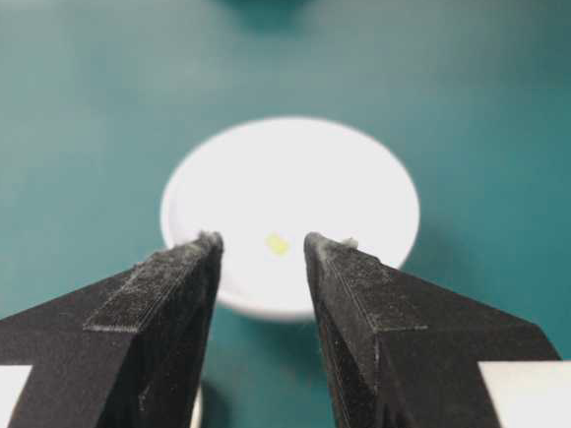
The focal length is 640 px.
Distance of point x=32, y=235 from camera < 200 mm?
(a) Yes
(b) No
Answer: (b)
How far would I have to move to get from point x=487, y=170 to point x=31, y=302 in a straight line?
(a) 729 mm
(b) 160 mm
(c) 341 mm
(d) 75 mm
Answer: (c)
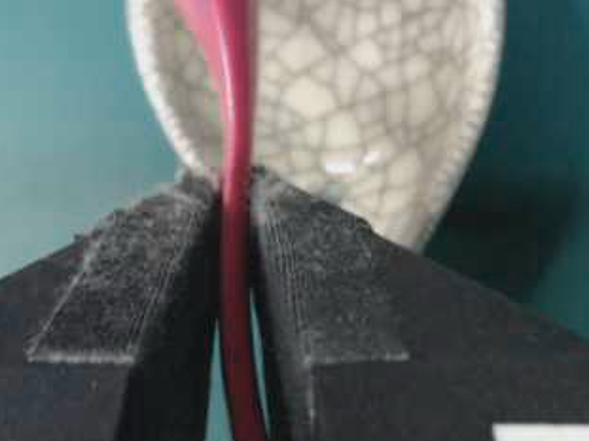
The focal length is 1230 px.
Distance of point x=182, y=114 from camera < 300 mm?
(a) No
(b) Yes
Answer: (b)
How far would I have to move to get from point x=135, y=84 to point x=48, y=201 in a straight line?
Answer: 28 mm.
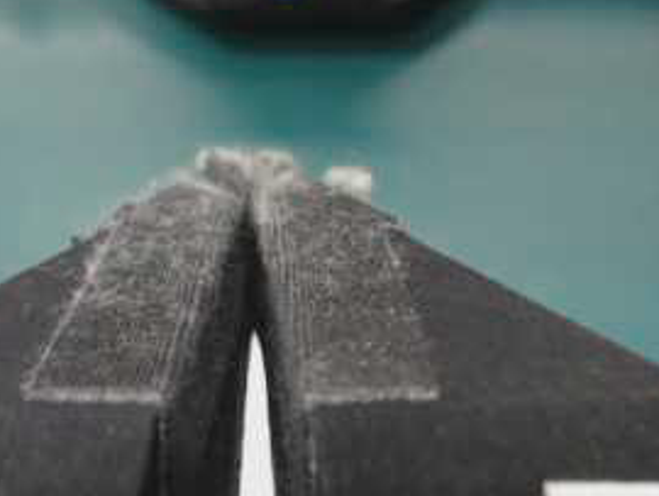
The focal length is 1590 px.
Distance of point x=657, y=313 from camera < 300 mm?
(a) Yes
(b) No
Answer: (b)
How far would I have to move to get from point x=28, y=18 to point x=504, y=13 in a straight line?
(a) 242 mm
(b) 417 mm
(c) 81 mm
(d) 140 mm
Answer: (a)
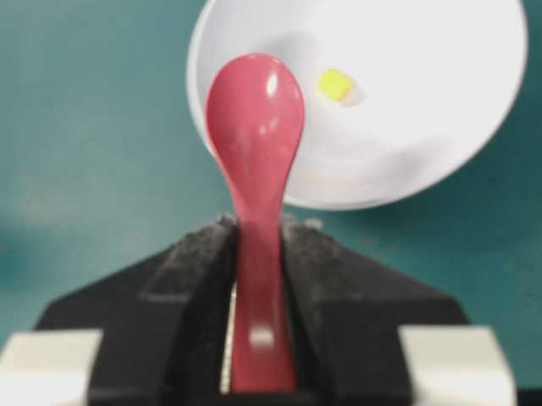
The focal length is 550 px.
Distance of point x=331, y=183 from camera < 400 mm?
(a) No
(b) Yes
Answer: (b)
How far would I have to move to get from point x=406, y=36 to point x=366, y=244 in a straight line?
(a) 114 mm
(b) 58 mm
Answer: (a)
